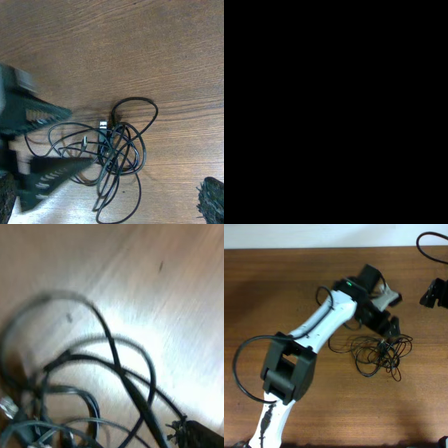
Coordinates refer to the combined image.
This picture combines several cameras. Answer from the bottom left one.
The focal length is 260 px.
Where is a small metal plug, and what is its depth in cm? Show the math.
Location: (8, 406)
Endpoints: (0, 398), (14, 415)
Span in pixels = sqrt((14 - 0)^2 + (415 - 398)^2) = 22 px
Actual span ≈ 1.6 cm
Depth = focal length * actual span / span in pixels = 260 * 1.6 / 22 = 18.9 cm
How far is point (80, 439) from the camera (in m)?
0.221
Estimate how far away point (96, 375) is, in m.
0.230
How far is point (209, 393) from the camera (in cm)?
33.4
